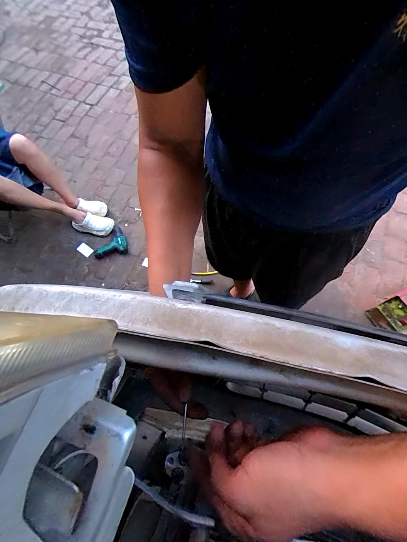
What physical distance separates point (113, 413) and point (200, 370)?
3.02 inches

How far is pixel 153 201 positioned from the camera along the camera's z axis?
0.362m

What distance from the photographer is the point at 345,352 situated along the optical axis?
170 millimetres

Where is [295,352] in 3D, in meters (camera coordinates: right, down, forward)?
(0.065, 0.057, 0.171)

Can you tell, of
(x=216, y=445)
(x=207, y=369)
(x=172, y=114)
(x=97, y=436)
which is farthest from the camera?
(x=172, y=114)

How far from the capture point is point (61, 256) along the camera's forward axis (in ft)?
4.742

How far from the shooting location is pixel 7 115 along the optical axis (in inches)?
70.39

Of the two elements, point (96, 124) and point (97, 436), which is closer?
point (97, 436)

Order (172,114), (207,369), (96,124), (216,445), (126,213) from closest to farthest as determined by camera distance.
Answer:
1. (207,369)
2. (216,445)
3. (172,114)
4. (126,213)
5. (96,124)

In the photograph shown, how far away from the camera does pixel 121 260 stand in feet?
4.697

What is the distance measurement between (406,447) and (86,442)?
0.620 feet

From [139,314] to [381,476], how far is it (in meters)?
0.187

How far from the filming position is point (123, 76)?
2.062 meters

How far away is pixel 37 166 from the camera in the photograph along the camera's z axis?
138.3cm

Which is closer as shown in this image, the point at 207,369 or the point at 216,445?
the point at 207,369

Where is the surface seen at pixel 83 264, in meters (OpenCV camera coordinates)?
(-0.733, -0.041, 1.482)

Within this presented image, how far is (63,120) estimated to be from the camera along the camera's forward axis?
1.885 m

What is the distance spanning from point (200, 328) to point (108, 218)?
151.3cm

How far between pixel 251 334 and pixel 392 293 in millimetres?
1443

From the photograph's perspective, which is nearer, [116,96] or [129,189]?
[129,189]

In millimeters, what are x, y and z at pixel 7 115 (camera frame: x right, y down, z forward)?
(-1440, -1148, 1787)

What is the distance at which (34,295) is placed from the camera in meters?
0.193

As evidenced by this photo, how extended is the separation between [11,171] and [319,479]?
1593 mm
